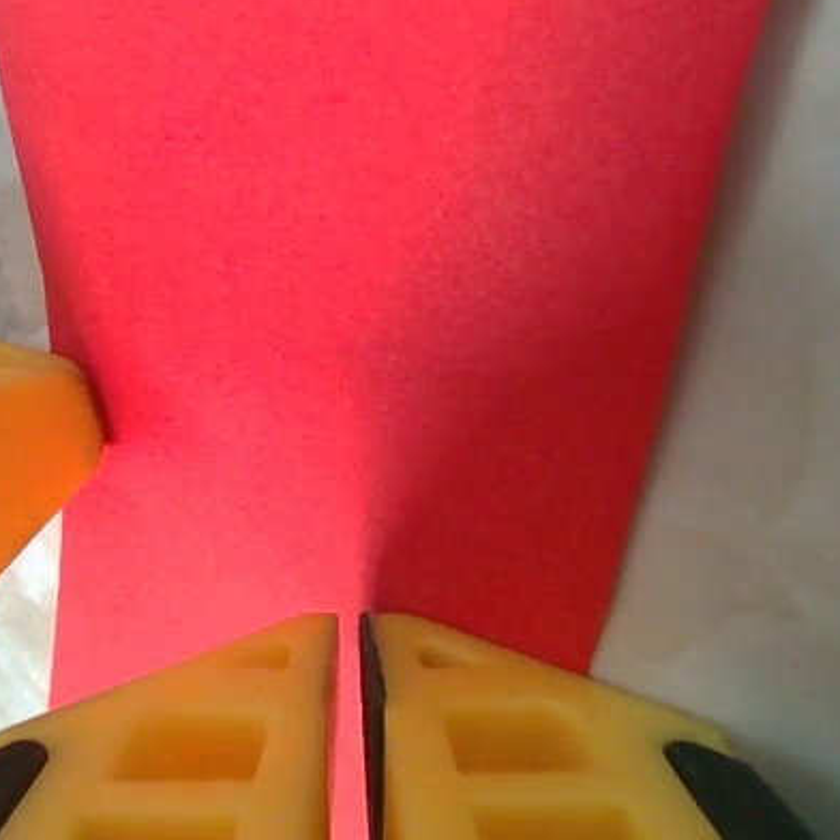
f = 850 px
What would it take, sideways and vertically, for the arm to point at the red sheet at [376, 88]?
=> 0.1 cm right and 6.0 cm up.
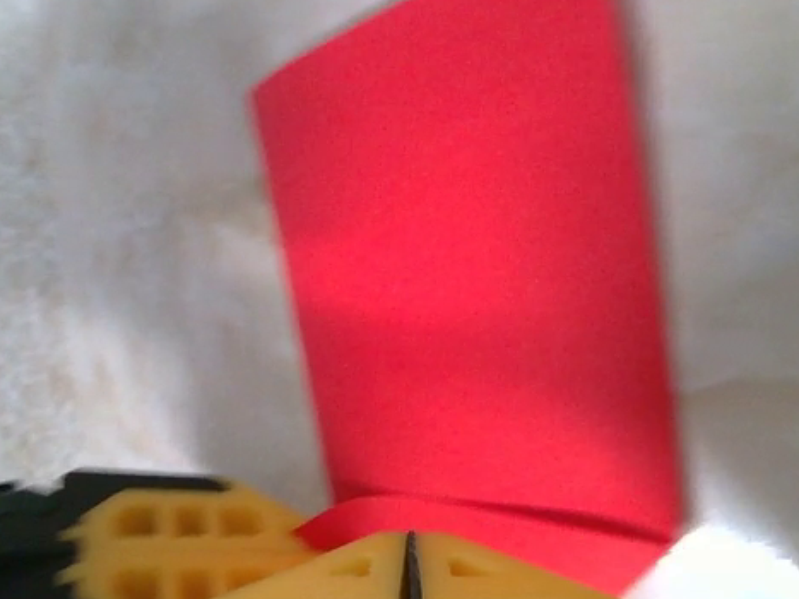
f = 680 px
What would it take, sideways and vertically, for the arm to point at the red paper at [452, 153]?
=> 0.8 cm right and 4.4 cm up.
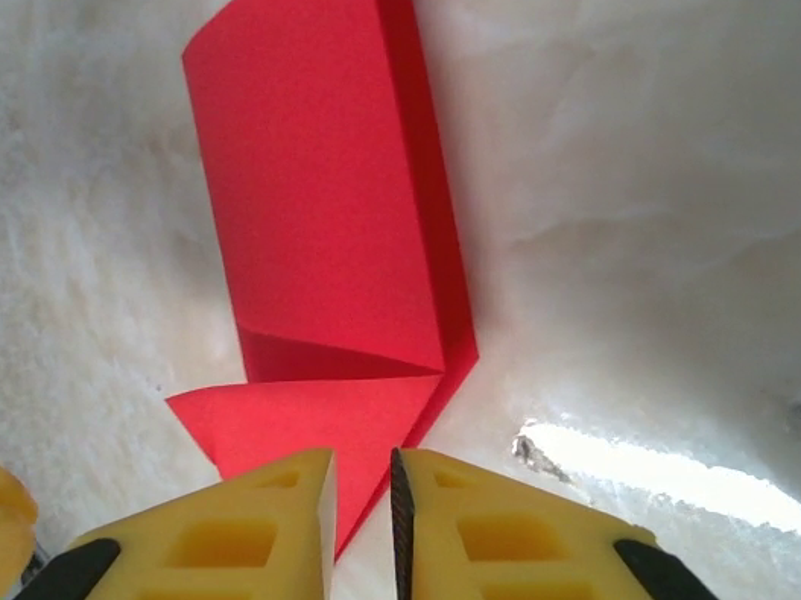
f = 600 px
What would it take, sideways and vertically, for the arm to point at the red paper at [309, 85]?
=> 1.4 cm left and 4.5 cm up.
